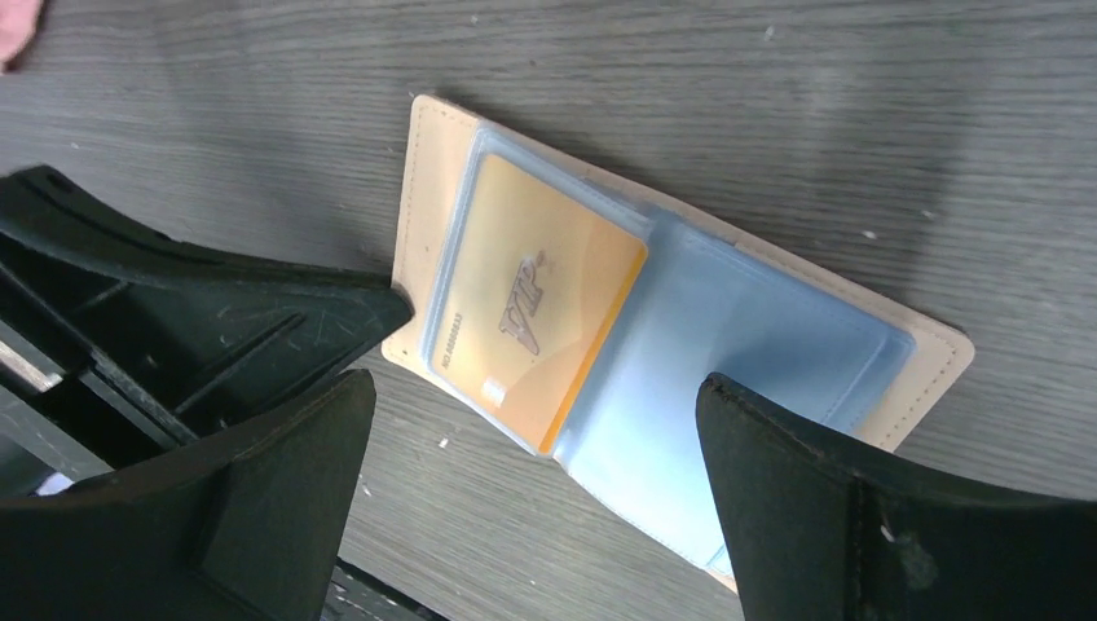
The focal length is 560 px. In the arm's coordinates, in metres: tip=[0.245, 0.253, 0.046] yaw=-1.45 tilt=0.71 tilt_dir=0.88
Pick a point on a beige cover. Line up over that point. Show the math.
Beige cover: pixel (444, 123)
Where the gripper would land: (567, 355)
Gap right in the picture ~ -0.044 m
Gap up in the picture ~ 0.065 m
Picture right, in the arm's axes = (cos(yaw), sin(yaw)) = (cos(-1.45), sin(-1.45)) = (0.121, -0.993)
Picture up, in the arm's axes = (-sin(yaw), cos(yaw)) = (0.993, 0.121)
Move = gap right * picture right + gap up * picture up = -0.044 * (0.121, -0.993) + 0.065 * (0.993, 0.121) = (0.059, 0.052) m
Target = tip + move = (0.245, 0.253) + (0.059, 0.052) = (0.304, 0.305) m
Length of the move = sqrt(0.059**2 + 0.052**2) = 0.079 m
Lined up to begin with (within 0.02 m)? 0.079 >= 0.02, so no
